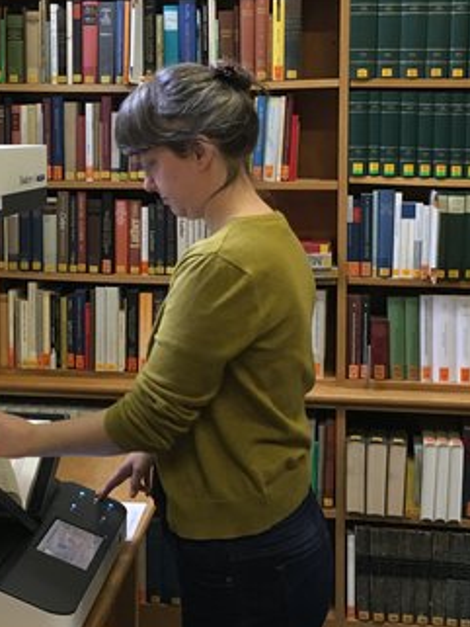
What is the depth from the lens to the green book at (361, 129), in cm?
296.5
